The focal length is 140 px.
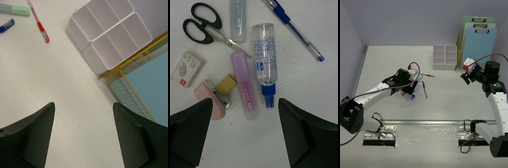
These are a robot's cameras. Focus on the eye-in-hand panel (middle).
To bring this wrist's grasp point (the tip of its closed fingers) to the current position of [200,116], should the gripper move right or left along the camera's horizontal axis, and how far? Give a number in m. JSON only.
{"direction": "left", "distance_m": 0.035}

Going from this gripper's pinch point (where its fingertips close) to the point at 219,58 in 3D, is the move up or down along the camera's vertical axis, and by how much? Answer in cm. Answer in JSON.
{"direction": "up", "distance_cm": 6.0}

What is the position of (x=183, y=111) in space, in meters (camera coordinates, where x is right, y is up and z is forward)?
(-0.053, -0.020, 0.101)

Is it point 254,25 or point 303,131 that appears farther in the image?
point 254,25

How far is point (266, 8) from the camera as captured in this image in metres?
0.211

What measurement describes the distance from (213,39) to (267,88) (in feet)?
0.381

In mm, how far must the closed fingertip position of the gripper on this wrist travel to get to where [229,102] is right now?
94

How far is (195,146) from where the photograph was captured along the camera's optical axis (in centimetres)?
10.2

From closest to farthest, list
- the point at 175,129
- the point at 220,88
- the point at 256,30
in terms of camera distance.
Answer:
the point at 175,129
the point at 256,30
the point at 220,88

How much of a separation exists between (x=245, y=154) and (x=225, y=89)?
137mm

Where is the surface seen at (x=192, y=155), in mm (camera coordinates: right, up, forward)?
(-45, -52, 97)

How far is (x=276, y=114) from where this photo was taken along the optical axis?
248mm

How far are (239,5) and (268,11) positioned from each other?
45 millimetres

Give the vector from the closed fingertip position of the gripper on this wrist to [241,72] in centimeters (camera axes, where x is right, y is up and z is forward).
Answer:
(-1.0, 3.7, 6.5)

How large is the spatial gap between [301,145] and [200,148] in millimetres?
82

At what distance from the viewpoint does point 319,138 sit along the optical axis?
2.41 inches

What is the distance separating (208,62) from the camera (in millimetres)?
226

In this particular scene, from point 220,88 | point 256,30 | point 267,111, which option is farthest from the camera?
point 267,111

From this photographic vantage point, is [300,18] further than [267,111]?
No

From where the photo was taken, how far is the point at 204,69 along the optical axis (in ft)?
0.748

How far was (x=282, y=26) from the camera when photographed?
21.7cm

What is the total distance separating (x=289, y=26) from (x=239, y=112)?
16.6cm

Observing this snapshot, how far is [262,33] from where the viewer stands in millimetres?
196

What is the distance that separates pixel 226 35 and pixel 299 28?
0.380 ft

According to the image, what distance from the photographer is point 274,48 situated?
0.659 feet

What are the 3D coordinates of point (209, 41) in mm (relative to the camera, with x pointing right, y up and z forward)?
(-71, 68, 215)

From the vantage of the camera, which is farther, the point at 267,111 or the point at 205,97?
the point at 267,111
